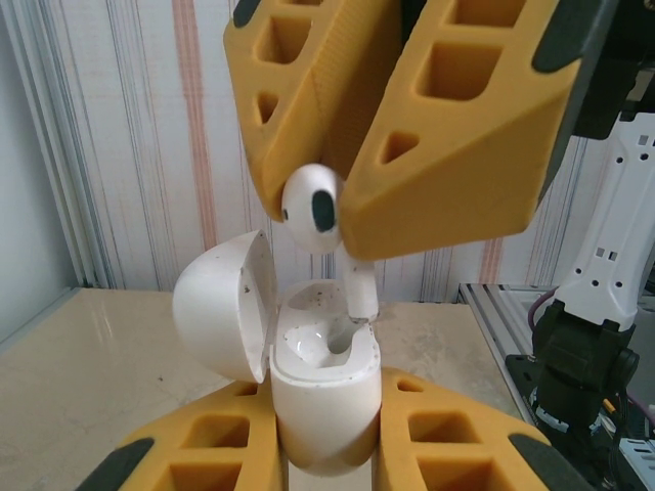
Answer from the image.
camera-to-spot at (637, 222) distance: 356 mm
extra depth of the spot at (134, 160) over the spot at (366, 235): 650 mm
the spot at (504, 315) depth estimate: 666 mm
